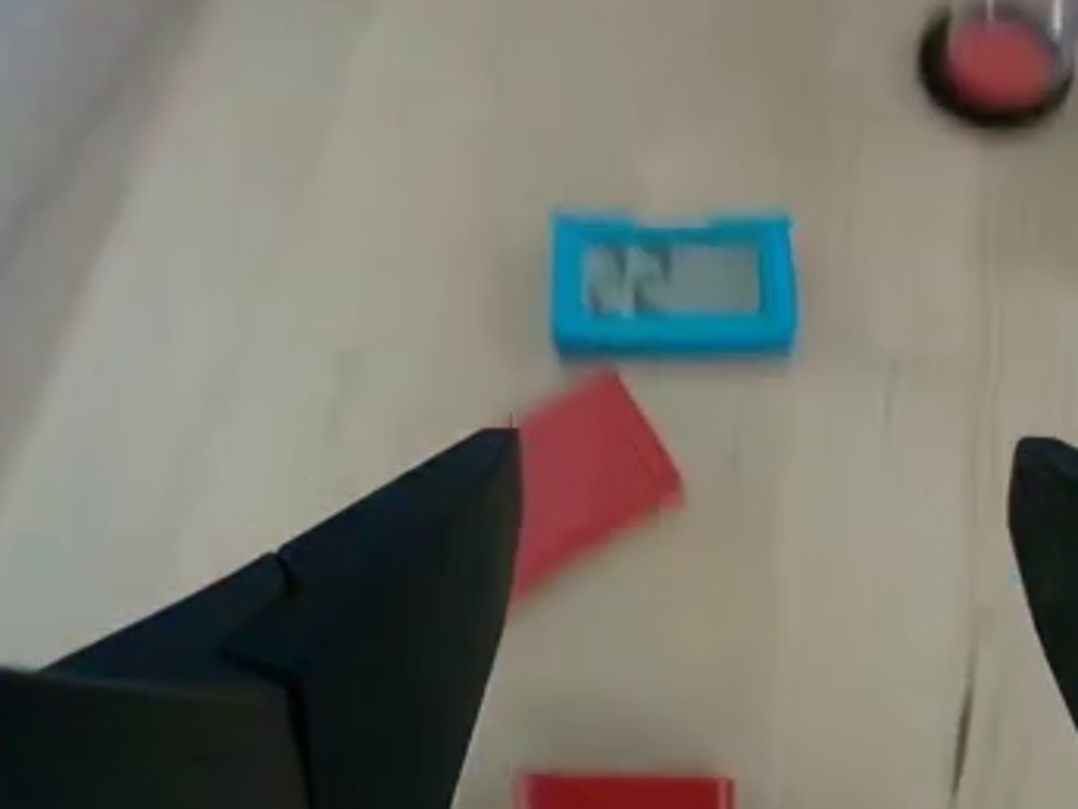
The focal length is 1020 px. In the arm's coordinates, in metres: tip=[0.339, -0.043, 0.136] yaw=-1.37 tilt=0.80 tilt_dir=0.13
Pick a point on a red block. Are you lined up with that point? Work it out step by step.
Red block: at (592, 473)
Going straight down, the gripper lands at: (673, 648)
Error right in the image ≈ -0.020 m
Error up in the image ≈ 0.037 m
Image right, in the arm's axes = (cos(yaw), sin(yaw)) = (cos(-1.37), sin(-1.37)) = (0.199, -0.980)
Image up, in the arm's axes = (-sin(yaw), cos(yaw)) = (0.980, 0.199)
Move = error right · image right + error up · image up = -0.020 · (0.199, -0.980) + 0.037 · (0.980, 0.199) = (0.032, 0.027) m
Target = tip + move = (0.339, -0.043) + (0.032, 0.027) = (0.371, -0.016) m
Length of the move = √(0.032² + 0.027²) = 0.042 m
Lined up (within 0.02 m)? 0.042 ≥ 0.02, so no
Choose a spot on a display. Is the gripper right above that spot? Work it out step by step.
Display: at (667, 282)
Going straight down, the gripper lands at: (673, 648)
Error right in the image ≈ -0.001 m
Error up in the image ≈ 0.088 m
Image right, in the arm's axes = (cos(yaw), sin(yaw)) = (cos(-1.37), sin(-1.37)) = (0.199, -0.980)
Image up, in the arm's axes = (-sin(yaw), cos(yaw)) = (0.980, 0.199)
Move = error right · image right + error up · image up = -0.001 · (0.199, -0.980) + 0.088 · (0.980, 0.199) = (0.086, 0.018) m
Target = tip + move = (0.339, -0.043) + (0.086, 0.018) = (0.425, -0.025) m
Length of the move = √(0.086² + 0.018²) = 0.088 m
Lined up (within 0.02 m)? 0.088 ≥ 0.02, so no
